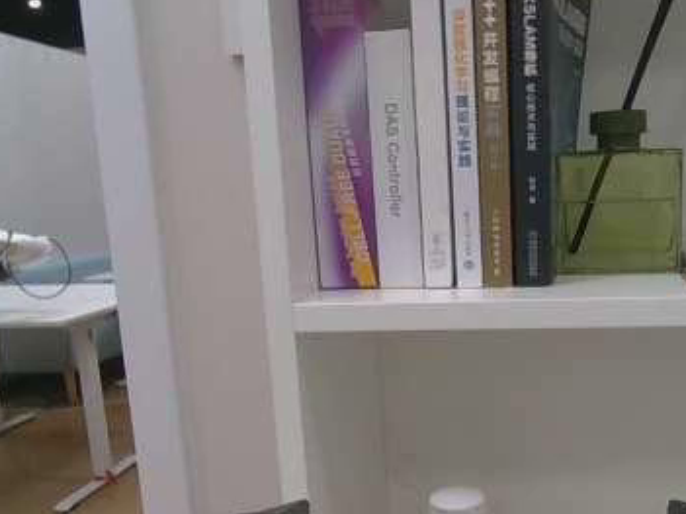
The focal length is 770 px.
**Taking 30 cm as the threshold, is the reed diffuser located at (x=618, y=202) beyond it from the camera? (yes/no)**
yes

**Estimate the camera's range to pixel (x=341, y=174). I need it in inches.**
21.1 in

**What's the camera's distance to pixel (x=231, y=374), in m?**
0.779 m

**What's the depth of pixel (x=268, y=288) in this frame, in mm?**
491 mm

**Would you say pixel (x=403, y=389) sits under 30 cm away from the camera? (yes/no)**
no

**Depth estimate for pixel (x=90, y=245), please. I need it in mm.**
5277 mm

